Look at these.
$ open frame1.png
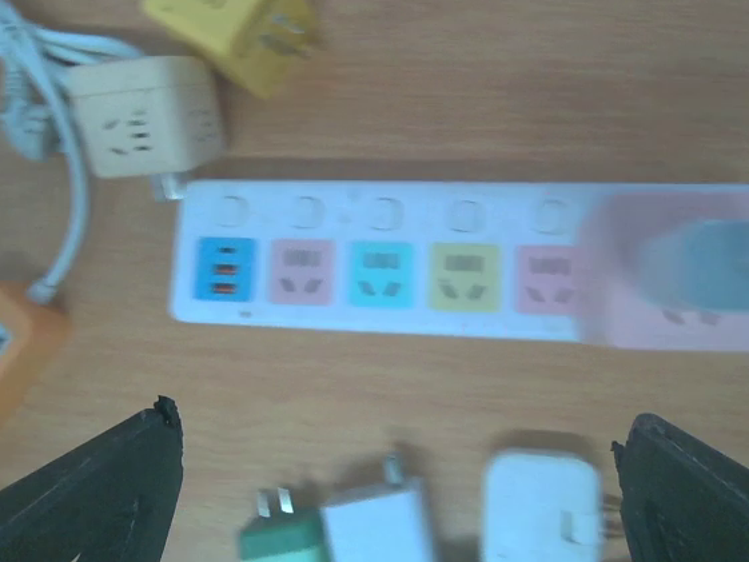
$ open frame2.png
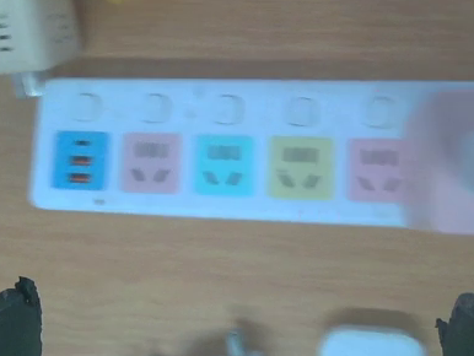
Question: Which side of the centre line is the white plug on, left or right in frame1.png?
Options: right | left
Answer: left

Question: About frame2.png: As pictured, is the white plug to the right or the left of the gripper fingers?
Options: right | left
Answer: left

